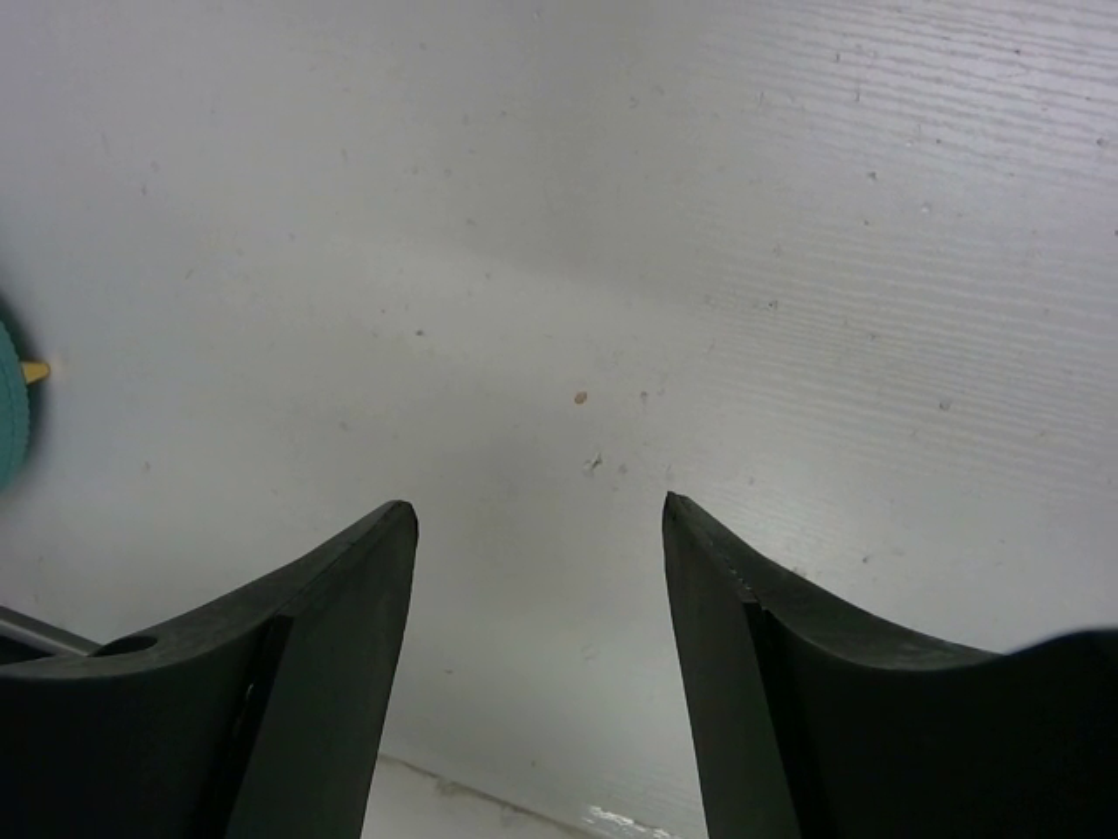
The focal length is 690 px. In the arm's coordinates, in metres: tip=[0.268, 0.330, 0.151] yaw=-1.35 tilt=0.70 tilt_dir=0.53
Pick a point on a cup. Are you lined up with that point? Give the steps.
Cup: at (11, 416)
Where the gripper would land, going straight down: (630, 408)
Error right in the picture ≈ -0.291 m
Error up in the picture ≈ -0.008 m
Picture right, in the arm's axes = (cos(yaw), sin(yaw)) = (cos(-1.35), sin(-1.35)) = (0.219, -0.976)
Picture up, in the arm's axes = (-sin(yaw), cos(yaw)) = (0.976, 0.219)
Move = error right * picture right + error up * picture up = -0.291 * (0.219, -0.976) + (-0.008) * (0.976, 0.219) = (-0.072, 0.282) m
Goal = tip + move = (0.268, 0.330) + (-0.072, 0.282) = (0.196, 0.612) m
Length of the move = sqrt((-0.072)^2 + 0.282^2) = 0.291 m
Lined up (within 0.02 m)? 0.291 >= 0.02, so no
